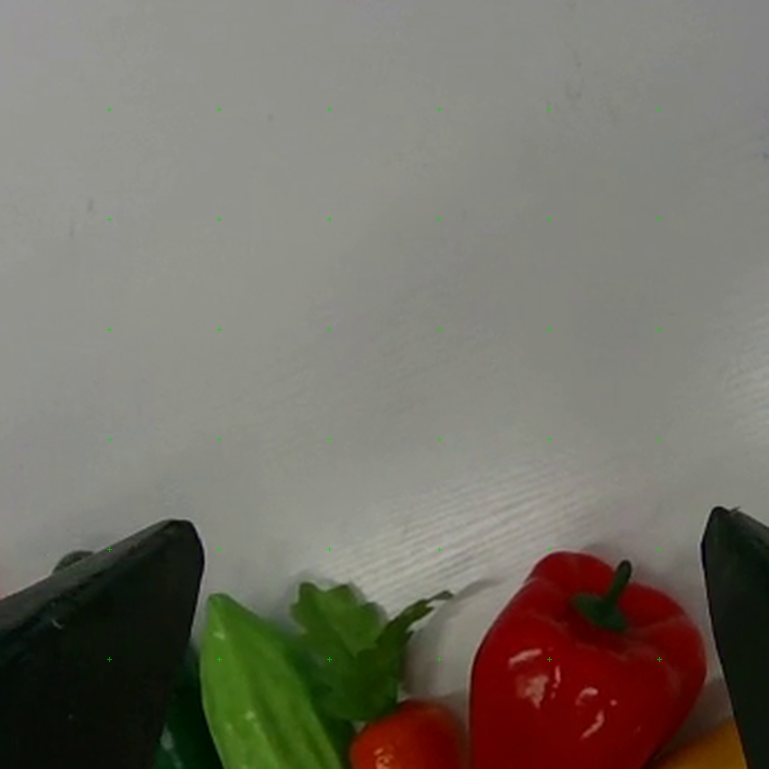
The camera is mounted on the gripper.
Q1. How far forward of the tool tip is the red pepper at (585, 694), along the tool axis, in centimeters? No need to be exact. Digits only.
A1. 3

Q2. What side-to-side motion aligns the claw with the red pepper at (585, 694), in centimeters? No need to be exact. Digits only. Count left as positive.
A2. -4

